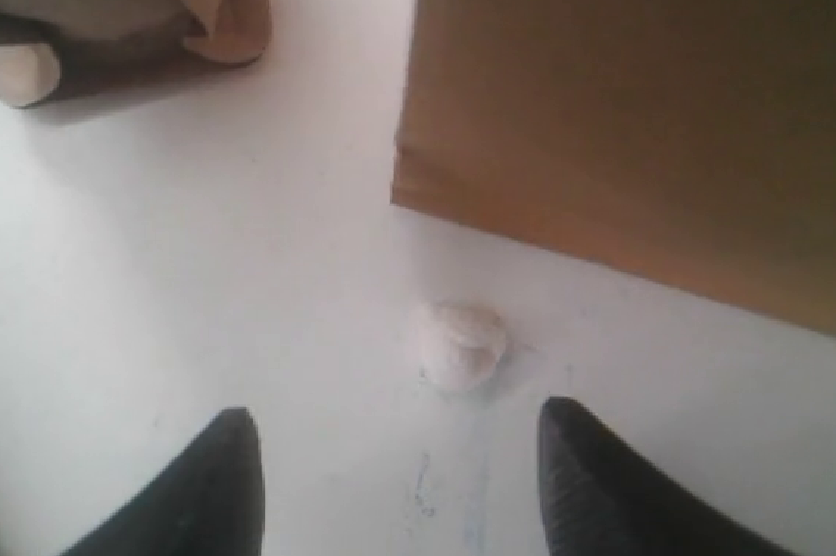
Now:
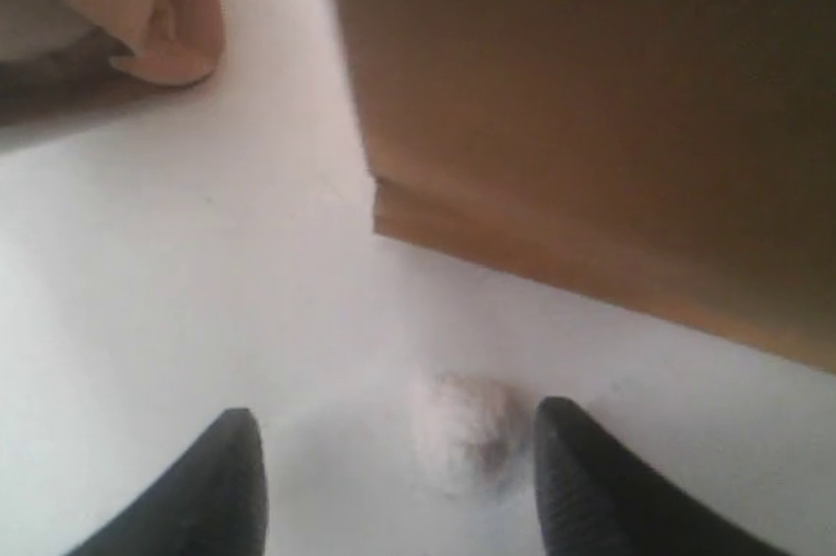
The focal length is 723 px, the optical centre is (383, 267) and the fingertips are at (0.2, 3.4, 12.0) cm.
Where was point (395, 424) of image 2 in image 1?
[399, 338]
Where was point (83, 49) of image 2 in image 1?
[160, 30]
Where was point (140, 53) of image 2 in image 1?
[211, 34]
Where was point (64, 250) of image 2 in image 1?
[134, 201]
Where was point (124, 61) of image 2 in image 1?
[194, 41]
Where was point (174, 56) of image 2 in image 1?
[233, 38]
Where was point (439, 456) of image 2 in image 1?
[436, 359]
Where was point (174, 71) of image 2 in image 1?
[233, 51]
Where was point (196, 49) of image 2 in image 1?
[251, 32]
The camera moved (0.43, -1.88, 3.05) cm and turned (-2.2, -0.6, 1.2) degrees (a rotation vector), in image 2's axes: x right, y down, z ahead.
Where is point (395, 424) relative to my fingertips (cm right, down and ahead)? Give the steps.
Same point in image 1: (399, 338)
Lens distortion: small
Corrected for the turn = (399, 338) rotated by (2.2, 0.6, -1.2) degrees = (408, 310)
Shift in y = 310 - 424 = -114 px
Pixels from centre = 310 - 267 = 43 px
Depth = (focal length * move down - pixels from centre * move ahead) / shift = (723 * (-1.88) - 43 * 3.05) / (-114) = (-1359.24 - 131.15) / (-114) = -1490.39 / (-114) = 13.1 cm
Right of the camera = (x - centre x) * depth / focal length = (395 - 383) * 13.1 / 723 = 0.2 cm
Down from the camera = (y - centre y) * depth / focal length = (424 - 267) * 13.1 / 723 = 2.8 cm
Offset = (right, down, depth) - fingertips = (0.2, 2.8, 13.1) - (0.2, 3.4, 12.0) = (0.0, -0.6, 1.1) cm
Between the fingers? maybe
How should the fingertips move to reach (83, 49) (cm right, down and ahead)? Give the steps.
Same point in image 1: (160, 30)
Lens distortion: small
Corrected for the turn = (160, 30) rotated by (2.2, 0.6, -1.2) degrees = (160, 4)
Shift in x = 160 - 83 = 77 px
Pixels from centre = 160 - 383 = -223 px
Depth = (focal length * move right - pixels from centre * move ahead) / shift = (723 * 0.43 - (-223) * 3.05) / 77 = (310.89 - (-680.15)) / 77 = 991.04 / 77 = 12.9 cm
Right of the camera = (x - centre x) * depth / focal length = (83 - 383) * 12.9 / 723 = -5.4 cm
Down from the camera = (y - centre y) * depth / focal length = (49 - 267) * 12.9 / 723 = -3.9 cm
Offset = (right, down, depth) - fingertips = (-5.4, -3.9, 12.9) - (0.2, 3.4, 12.0) = (-5.6, -7.3, 0.9) cm
Between the fingers? no
